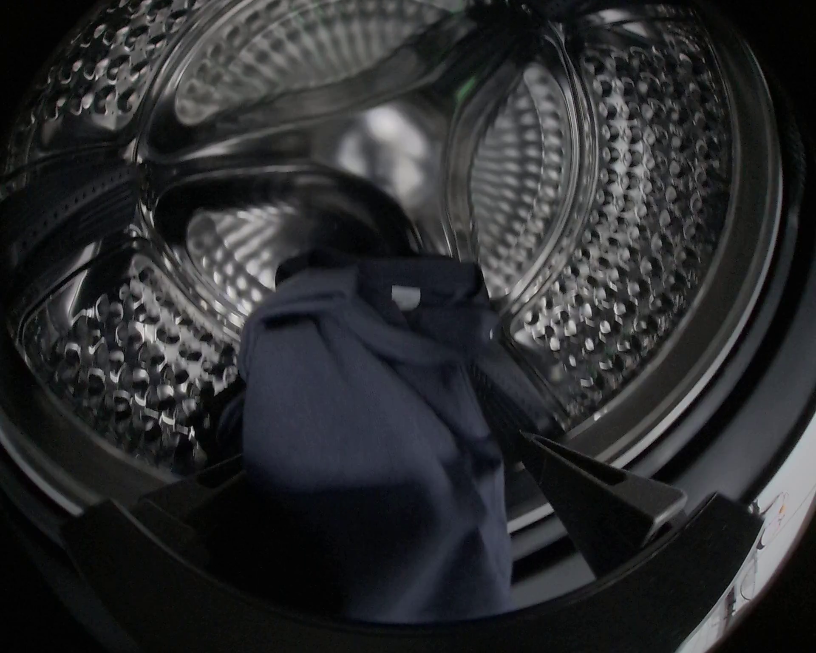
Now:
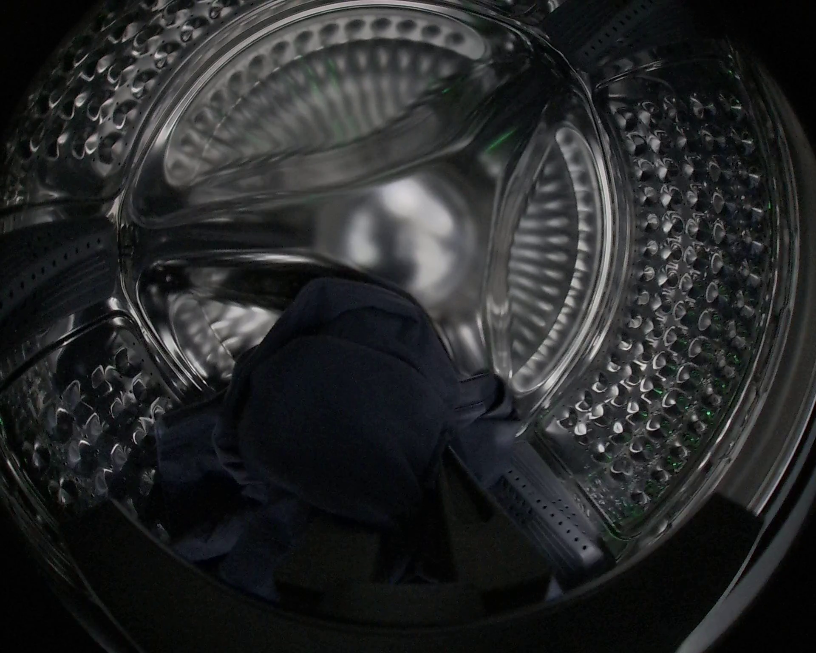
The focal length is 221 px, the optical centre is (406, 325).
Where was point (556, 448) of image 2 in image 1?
[522, 349]
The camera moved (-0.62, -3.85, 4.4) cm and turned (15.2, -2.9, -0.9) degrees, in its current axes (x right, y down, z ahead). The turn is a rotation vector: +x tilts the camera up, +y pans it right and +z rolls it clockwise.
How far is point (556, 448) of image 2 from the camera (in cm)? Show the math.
Same point in image 1: (522, 349)
Lens distortion: too large to triangulate
Estimated depth ≈ 20.1 cm
